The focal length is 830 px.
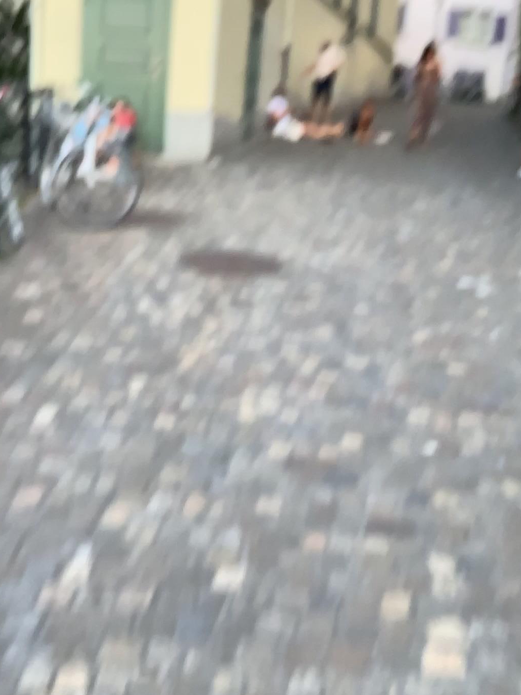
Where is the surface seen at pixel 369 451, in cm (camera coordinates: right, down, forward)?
(42, 40, 316)

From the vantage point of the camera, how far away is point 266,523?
258 centimetres

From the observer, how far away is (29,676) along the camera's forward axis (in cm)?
186

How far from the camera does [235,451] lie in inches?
121

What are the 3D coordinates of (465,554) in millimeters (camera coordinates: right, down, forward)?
(616, 622, 2485)

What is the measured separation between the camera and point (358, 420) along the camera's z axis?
3441 mm

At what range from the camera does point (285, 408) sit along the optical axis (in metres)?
3.49

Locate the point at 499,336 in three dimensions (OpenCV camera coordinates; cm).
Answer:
(138, -6, 478)

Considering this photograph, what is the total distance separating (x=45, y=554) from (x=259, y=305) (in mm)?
2825

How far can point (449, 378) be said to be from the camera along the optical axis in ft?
13.2

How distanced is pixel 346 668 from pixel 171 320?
281cm

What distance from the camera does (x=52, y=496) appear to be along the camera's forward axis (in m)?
2.65

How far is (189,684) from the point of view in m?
1.88

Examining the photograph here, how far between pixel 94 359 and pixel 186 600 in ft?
6.22

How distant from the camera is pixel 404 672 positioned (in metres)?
1.96
